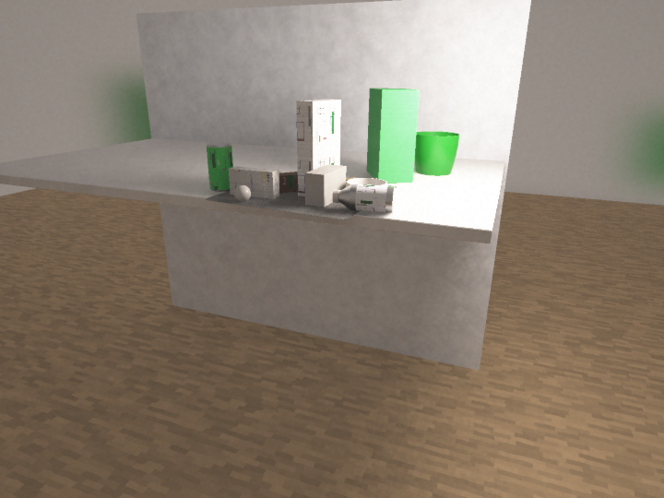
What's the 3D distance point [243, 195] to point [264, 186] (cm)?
About 7 cm.
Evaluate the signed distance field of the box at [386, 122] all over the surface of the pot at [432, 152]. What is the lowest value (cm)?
About 4 cm.
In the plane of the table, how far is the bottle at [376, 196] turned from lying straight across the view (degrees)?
About 12 degrees.
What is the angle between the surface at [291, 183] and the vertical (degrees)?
About 0 degrees.
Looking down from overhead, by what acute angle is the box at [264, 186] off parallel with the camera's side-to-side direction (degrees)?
About 20 degrees.
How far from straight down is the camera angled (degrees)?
About 70 degrees.
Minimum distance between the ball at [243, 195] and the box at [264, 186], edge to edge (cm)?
About 3 cm.
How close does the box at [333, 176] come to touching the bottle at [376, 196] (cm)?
About 2 cm.
